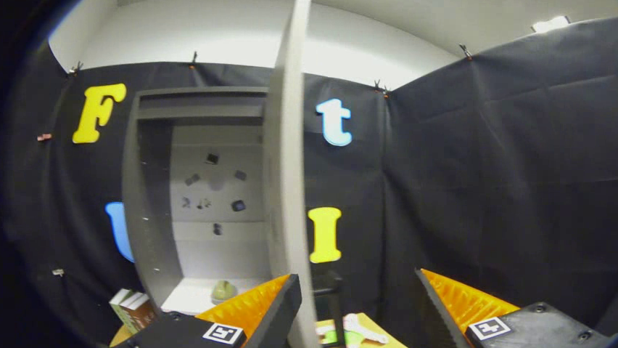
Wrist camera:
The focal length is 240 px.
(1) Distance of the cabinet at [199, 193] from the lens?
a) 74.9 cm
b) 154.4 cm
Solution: a) 74.9 cm
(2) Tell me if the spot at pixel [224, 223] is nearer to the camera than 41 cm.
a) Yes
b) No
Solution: b) No
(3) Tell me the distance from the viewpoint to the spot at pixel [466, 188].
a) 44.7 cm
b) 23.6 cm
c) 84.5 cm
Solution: c) 84.5 cm
